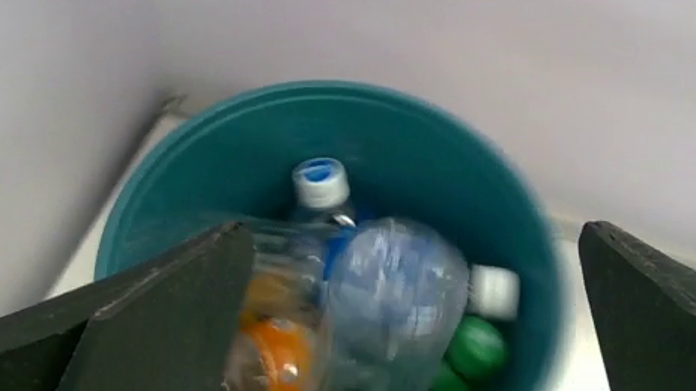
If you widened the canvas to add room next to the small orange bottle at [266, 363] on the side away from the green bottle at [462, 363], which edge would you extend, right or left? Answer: left
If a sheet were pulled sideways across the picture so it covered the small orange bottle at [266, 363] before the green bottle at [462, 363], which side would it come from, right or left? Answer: left
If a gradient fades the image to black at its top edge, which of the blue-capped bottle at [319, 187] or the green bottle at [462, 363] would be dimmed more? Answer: the blue-capped bottle
